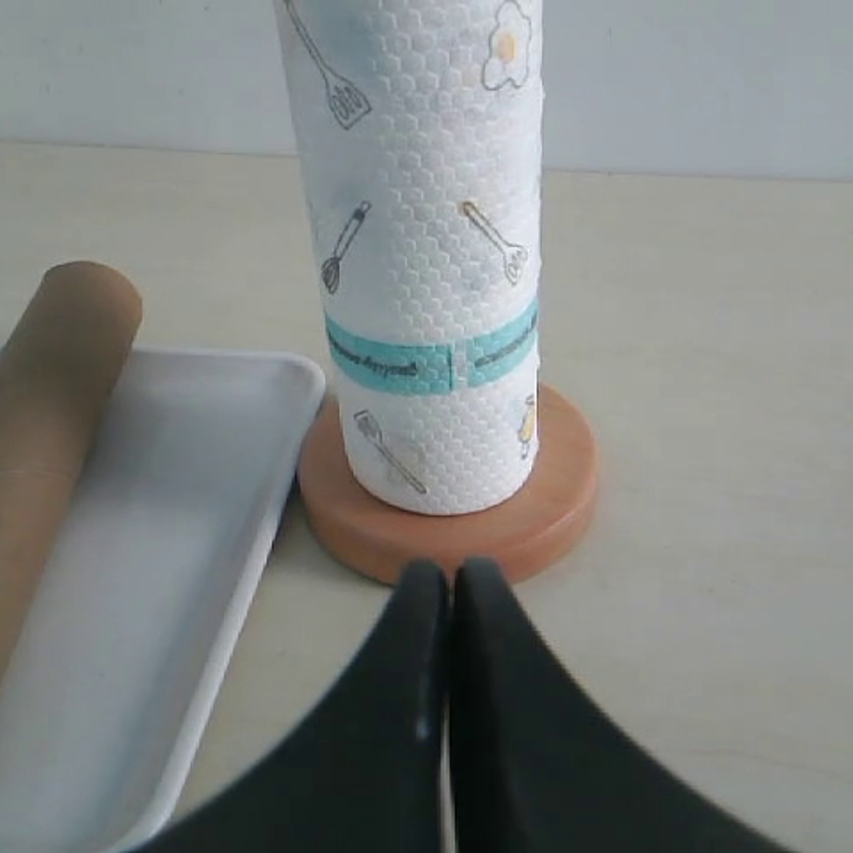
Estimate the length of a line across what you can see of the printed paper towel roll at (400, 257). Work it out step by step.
Real size ≈ 7.1 cm
Opposite edges: (315, 257), (539, 257)
Size in the image = 539 − 315 = 224 px
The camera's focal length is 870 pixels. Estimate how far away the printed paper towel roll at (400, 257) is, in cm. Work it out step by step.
Depth = focal length × real size ÷ size in the image = 870 × 7.1 ÷ 224 = 27.6 cm
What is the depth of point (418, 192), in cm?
24.1
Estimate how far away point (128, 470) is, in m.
0.39
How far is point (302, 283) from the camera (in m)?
0.53
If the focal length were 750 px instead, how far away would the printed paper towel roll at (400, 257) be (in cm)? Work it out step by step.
Depth = focal length × real size ÷ size in the image = 750 × 7.1 ÷ 224 = 23.8 cm
